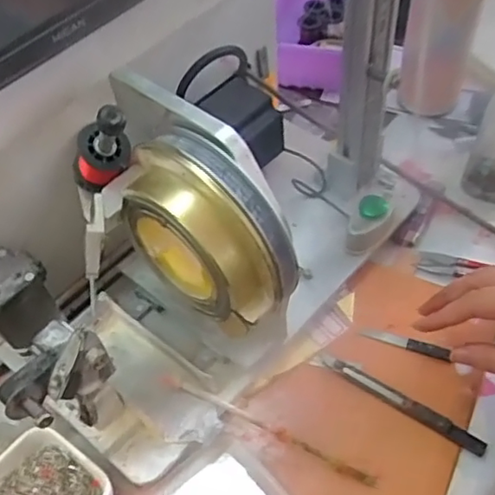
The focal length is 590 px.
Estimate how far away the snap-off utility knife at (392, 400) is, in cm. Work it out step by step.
Edge pixels: (320, 356), (486, 451)
True size across the view ≈ 14.5 cm
Size in pixels = √((486 − 320)² + (451 − 356)²) = 191 px
Depth = focal length × true size / size in pixels = 590 × 14.5 / 191 = 44.8 cm
